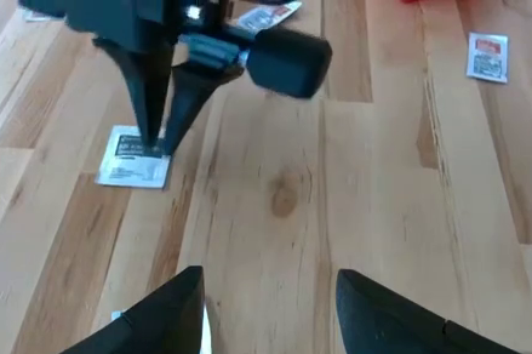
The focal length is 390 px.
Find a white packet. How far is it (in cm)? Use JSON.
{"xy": [487, 50], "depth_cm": 35.1}
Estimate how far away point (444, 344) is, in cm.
6.5
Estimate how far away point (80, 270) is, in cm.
25.5
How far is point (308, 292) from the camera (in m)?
0.244
